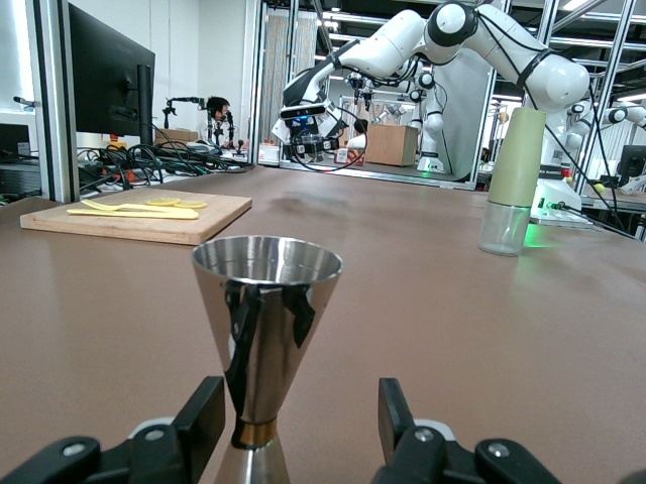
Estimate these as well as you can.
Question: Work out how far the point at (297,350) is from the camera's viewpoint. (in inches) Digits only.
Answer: 4.5

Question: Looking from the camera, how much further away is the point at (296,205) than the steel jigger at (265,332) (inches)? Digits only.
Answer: 31.9

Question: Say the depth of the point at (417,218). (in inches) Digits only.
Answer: 35.5

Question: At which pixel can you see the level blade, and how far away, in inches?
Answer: Not found.

